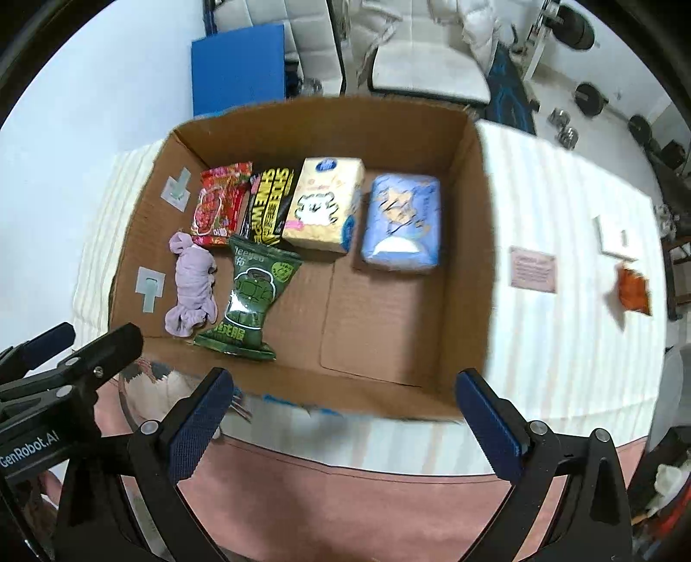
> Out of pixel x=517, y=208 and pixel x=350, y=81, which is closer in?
Pixel x=517, y=208
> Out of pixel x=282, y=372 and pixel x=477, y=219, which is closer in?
Pixel x=477, y=219
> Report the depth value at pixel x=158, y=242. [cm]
25.6cm
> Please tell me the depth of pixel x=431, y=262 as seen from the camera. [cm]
23.2cm
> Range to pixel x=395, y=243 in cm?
24.2cm
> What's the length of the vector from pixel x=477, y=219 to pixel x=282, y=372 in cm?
21.8cm
